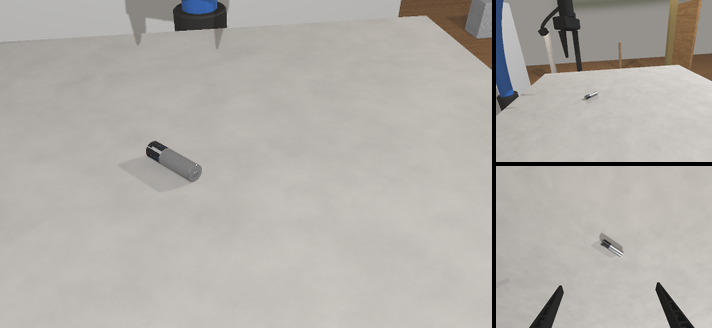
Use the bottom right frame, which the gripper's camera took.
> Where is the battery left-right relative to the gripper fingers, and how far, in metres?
Around 0.008 meters right.
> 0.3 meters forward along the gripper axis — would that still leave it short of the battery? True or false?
False
